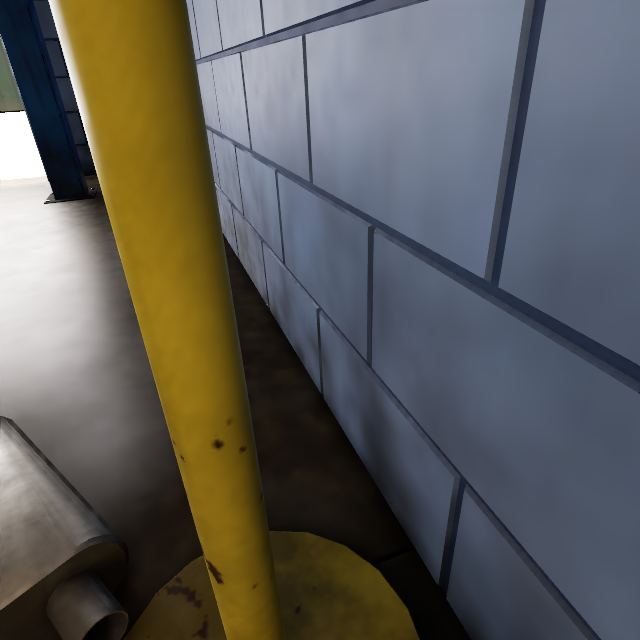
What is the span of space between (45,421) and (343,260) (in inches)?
26.27

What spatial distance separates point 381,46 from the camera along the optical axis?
41.0cm

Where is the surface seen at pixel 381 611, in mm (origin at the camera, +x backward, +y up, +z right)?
(-506, -333, 70)

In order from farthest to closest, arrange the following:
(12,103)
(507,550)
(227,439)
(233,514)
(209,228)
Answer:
(12,103)
(507,550)
(233,514)
(227,439)
(209,228)

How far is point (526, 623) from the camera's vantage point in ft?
1.260

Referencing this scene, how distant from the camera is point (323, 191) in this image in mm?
642

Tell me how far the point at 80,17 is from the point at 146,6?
0.024 m

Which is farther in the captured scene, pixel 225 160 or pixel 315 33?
pixel 225 160

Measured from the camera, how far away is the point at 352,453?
744 millimetres

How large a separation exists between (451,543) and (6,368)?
1021 millimetres

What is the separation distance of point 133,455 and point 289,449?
269 mm

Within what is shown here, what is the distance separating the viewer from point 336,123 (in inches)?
21.24

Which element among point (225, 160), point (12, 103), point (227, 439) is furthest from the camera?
point (12, 103)

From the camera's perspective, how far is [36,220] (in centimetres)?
213.9

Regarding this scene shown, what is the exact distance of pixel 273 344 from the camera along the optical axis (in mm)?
1056

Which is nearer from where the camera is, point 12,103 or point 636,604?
point 636,604

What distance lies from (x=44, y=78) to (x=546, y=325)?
2.736 metres

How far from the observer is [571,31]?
0.234 meters

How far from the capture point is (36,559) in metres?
0.483

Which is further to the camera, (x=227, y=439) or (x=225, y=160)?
(x=225, y=160)

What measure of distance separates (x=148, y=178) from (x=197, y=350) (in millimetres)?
88

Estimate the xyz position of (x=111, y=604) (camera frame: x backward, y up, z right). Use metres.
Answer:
(-0.473, -0.304, -0.223)

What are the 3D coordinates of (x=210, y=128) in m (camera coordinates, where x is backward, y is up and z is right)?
(-1.565, 0.677, -0.387)
